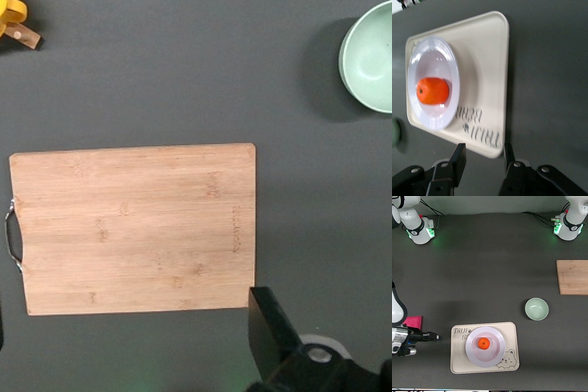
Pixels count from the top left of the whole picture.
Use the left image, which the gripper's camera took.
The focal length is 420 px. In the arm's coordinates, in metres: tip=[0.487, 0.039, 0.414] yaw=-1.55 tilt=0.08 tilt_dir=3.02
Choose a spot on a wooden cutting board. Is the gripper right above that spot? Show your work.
Wooden cutting board: pixel (134, 227)
Going straight down, the gripper lands at: (148, 151)
Error right in the image ≈ -0.021 m
Error up in the image ≈ -0.107 m
Image right, in the arm's axes = (cos(yaw), sin(yaw)) = (cos(-1.55), sin(-1.55)) = (0.021, -1.000)
Image up, in the arm's axes = (-sin(yaw), cos(yaw)) = (1.000, 0.021)
Move = error right * image right + error up * image up = -0.021 * (0.021, -1.000) + (-0.107) * (1.000, 0.021) = (-0.107, 0.019) m
Target = tip + move = (0.487, 0.039) + (-0.107, 0.019) = (0.380, 0.058) m
Distance to move = sqrt((-0.107)^2 + 0.019^2) = 0.109 m
Lined up (within 0.02 m)? 0.109 >= 0.02, so no
